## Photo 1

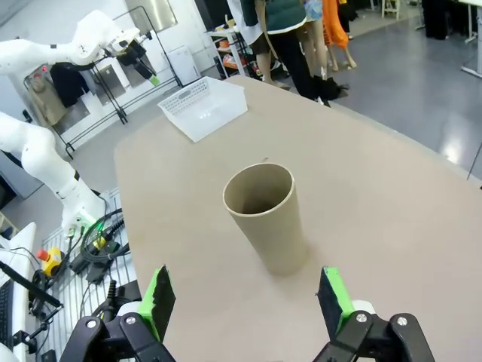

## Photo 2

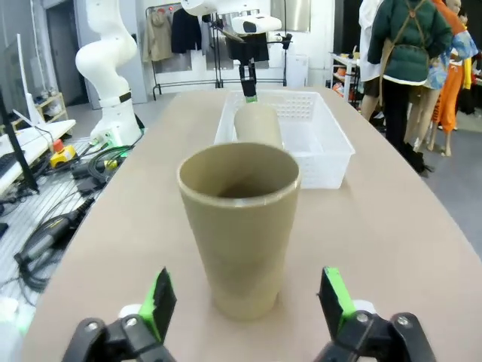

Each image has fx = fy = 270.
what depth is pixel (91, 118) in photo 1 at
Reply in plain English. Depth: 3.48 m.
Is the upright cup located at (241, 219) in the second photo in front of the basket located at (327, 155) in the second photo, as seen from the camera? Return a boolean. True
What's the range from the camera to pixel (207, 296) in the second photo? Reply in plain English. I'd say 0.28 m.
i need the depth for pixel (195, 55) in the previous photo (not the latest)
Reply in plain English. Looks like 3.87 m.
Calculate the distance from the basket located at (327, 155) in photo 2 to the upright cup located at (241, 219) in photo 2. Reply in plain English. Somewhere around 0.26 m.
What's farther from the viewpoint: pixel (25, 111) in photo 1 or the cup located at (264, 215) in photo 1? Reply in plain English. The more distant is pixel (25, 111) in photo 1.
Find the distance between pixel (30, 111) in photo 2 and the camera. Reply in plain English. Looks like 0.74 m.
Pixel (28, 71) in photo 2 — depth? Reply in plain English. Maybe 2.29 m.
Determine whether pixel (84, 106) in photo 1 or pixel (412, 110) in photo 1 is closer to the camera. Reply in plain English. Pixel (412, 110) in photo 1 is closer.
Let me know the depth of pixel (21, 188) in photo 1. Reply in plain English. Depth: 3.01 m.
